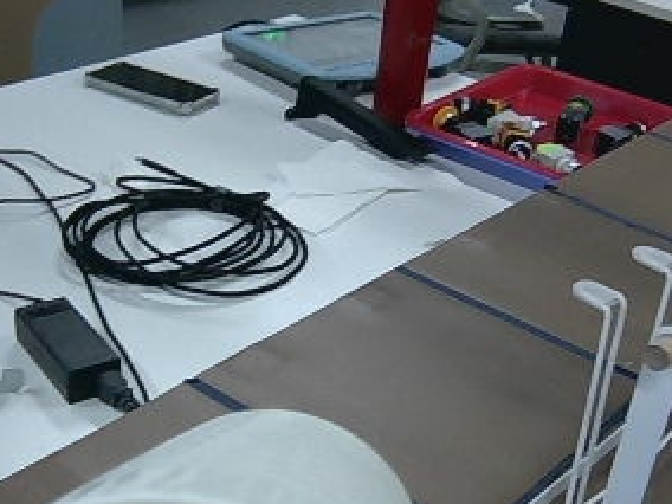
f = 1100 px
point (240, 327) or point (611, 183) nearer to camera
Answer in a sentence.

In the comparison between point (240, 327) and point (611, 183), the closer to the camera is point (240, 327).

Quick one: depth of point (221, 472)? Answer in a sentence.

From the lens, point (221, 472) is about 164 millimetres away.

In this image, which is closer: point (76, 147) or point (450, 386)? Answer in a sentence.

In the comparison between point (76, 147) and point (450, 386), the closer to the camera is point (450, 386).

How far are point (240, 327) and point (450, 386) from each other? Answer in a sentence.

The 3D distance between point (240, 327) and point (450, 386) comes to 253 millimetres.

Can you estimate how far point (181, 159) is from point (76, 147)? Answer in a sentence.

The distance separating point (76, 147) and point (181, 159) is roughly 117 millimetres.

